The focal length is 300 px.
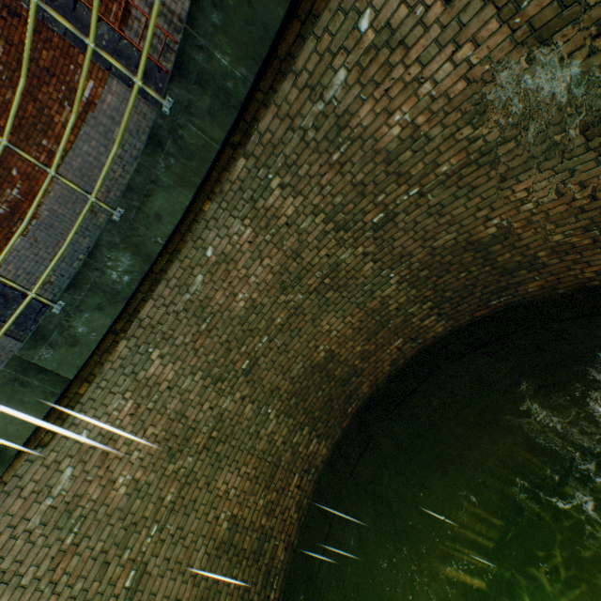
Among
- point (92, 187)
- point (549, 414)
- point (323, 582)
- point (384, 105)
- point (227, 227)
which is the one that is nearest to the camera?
point (384, 105)

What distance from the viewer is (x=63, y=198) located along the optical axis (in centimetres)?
650

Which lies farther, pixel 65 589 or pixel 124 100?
pixel 124 100

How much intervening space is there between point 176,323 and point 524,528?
9.07 meters

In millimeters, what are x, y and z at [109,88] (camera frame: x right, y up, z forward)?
(-3773, 4181, 5934)

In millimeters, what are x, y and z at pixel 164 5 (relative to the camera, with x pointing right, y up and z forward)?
(-2346, 5106, 5195)

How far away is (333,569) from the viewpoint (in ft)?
17.6

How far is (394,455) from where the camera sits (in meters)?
6.12

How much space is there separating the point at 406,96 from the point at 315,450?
5481 mm

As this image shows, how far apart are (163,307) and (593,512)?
9.81 metres

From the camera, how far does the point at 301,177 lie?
12.1 ft

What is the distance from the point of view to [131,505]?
4191mm

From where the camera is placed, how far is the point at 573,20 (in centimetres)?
193

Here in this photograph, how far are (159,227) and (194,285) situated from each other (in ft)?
3.25

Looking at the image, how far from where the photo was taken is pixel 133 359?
4461mm

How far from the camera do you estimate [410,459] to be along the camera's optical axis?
626 cm

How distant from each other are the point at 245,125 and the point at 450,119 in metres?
2.12

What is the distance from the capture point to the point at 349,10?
2.41 m

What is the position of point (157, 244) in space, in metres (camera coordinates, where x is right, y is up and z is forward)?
(-1.86, 0.73, 3.90)

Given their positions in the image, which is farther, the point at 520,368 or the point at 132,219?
the point at 520,368

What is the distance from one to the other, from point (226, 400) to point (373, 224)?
357cm

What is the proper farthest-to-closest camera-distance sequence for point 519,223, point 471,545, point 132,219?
point 471,545 > point 132,219 > point 519,223

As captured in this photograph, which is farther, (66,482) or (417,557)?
(417,557)
